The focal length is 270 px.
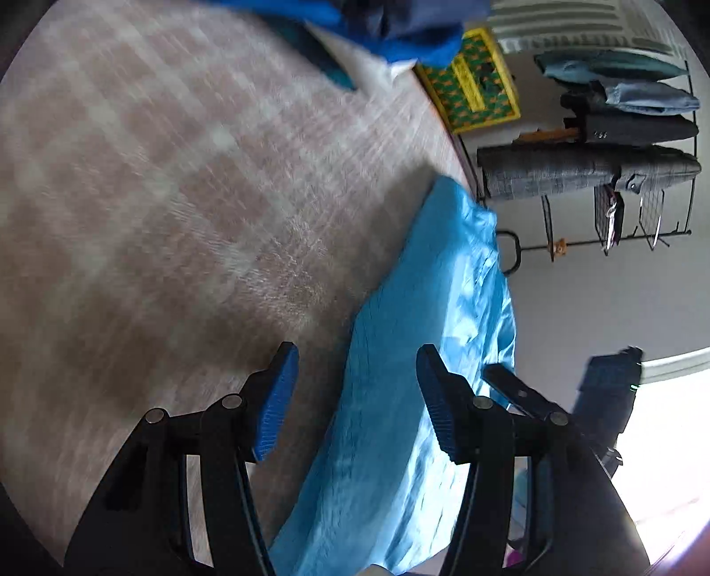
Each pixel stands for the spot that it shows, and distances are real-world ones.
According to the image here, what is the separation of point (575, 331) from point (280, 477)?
5.229 ft

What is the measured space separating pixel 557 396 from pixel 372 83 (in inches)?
57.56

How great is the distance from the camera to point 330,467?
11.4 cm

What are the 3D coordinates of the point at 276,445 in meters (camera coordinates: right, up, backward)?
(-0.038, -0.079, -0.111)

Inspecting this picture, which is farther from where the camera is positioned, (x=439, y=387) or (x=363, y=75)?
(x=363, y=75)

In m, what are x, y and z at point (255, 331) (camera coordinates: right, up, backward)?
(-0.044, -0.022, -0.113)

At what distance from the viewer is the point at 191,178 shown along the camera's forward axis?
93mm

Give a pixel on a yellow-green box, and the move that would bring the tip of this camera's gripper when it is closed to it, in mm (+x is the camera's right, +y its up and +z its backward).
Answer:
[471, 80], offset (375, 694, -522)

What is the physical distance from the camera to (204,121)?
0.096 meters

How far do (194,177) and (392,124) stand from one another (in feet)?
0.700

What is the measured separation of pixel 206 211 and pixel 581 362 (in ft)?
5.181

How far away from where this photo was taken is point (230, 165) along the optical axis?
10.8 centimetres

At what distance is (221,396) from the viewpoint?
0.095 metres

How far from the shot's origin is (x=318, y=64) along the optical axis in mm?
159

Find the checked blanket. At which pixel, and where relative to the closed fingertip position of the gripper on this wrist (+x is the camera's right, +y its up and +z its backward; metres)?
[178,200], offset (-0.071, 0.068, 0.042)

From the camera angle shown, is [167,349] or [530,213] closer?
[167,349]

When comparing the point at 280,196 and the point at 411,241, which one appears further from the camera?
the point at 411,241

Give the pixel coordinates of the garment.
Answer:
(422, 399)

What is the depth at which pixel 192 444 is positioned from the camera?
0.058 meters

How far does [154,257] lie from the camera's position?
8.1 cm

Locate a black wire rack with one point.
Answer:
[548,221]
